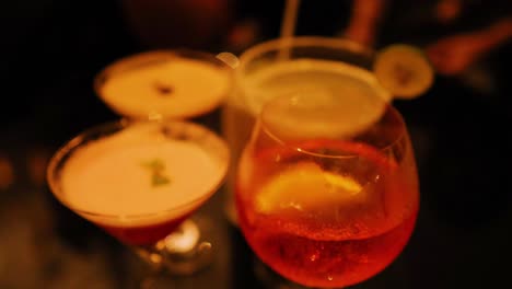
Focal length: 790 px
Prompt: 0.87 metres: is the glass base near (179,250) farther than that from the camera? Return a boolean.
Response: false

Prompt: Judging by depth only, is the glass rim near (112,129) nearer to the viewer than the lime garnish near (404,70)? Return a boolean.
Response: false

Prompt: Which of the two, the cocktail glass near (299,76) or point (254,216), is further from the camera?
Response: The cocktail glass near (299,76) is further.

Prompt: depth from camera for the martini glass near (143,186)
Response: Depth: 47.4 centimetres.

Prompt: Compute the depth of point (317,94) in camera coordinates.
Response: 47.1 centimetres from the camera.

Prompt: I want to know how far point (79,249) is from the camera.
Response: About 49.9 centimetres from the camera.

